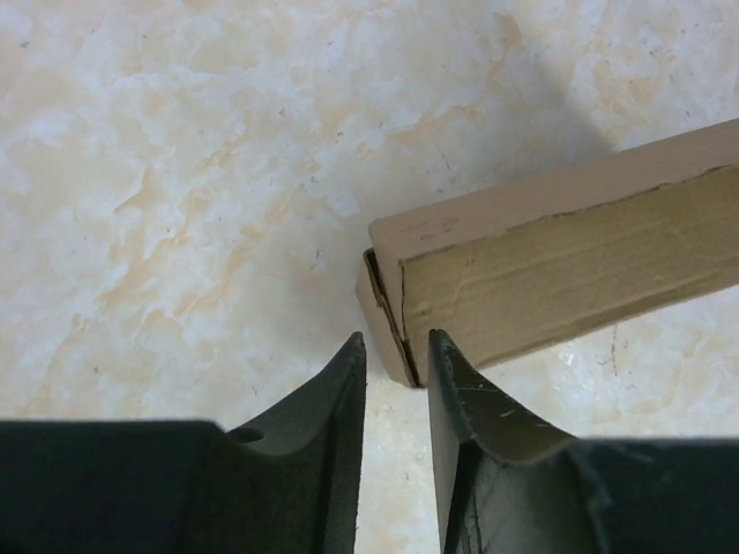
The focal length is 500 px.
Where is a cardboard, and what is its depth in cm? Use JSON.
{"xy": [545, 256], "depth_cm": 17.2}
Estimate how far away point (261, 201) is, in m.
0.257
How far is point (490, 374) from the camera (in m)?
0.269
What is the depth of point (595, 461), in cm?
3.7
